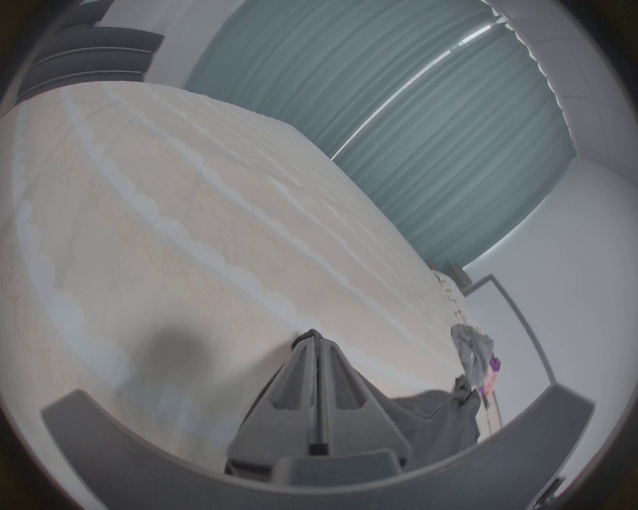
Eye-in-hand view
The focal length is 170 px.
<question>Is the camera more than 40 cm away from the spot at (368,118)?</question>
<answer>Yes.</answer>
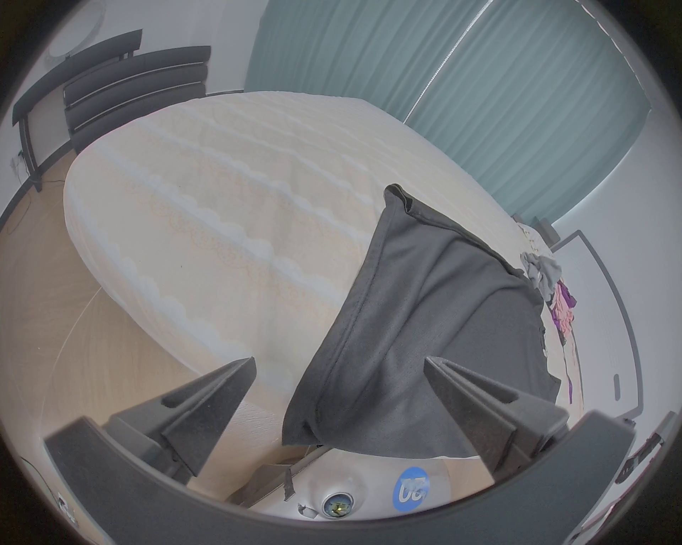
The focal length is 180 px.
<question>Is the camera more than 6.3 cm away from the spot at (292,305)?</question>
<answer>Yes.</answer>
